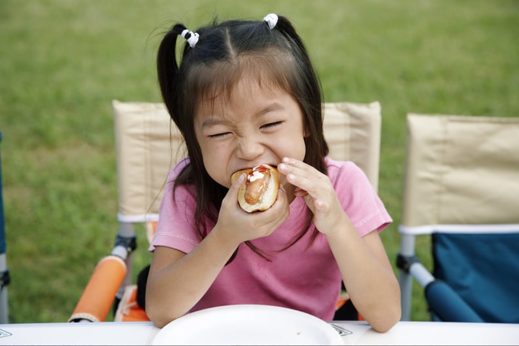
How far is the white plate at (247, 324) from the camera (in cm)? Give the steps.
Edge pixels: (153, 337), (341, 336)
Real size ≈ 20.1 cm
Size in the image = √((341 − 153)² + (337 − 336)²) = 188 px
Focal length ≈ 1350 px
Distance = focal length × real size ÷ size in the image = 1350 × 20.1 ÷ 188 = 144.3 cm
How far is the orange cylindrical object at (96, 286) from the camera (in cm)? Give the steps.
Edge pixels: (118, 256), (85, 321)
Real size ≈ 8.9 cm
Size in the image = √((118 − 85)² + (321 − 256)²) = 73 px
Distance = focal length × real size ÷ size in the image = 1350 × 8.9 ÷ 73 = 164.6 cm
